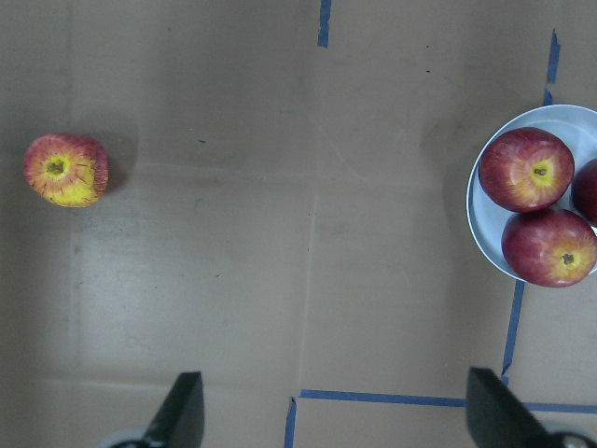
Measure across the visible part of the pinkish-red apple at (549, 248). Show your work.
Real size ≈ 7.3 cm
Opposite edges: (549, 209), (549, 286)
Size in pixels = 286 - 209 = 77 px
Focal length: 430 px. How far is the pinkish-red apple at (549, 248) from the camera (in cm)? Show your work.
Depth = focal length × real size / size in pixels = 430 × 7.3 / 77 = 40.8 cm
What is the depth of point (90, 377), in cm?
47.5
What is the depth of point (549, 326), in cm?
48.2
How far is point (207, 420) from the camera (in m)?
0.486
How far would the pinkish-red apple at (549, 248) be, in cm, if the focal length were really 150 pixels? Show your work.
Depth = focal length × real size / size in pixels = 150 × 7.3 / 77 = 14.2 cm
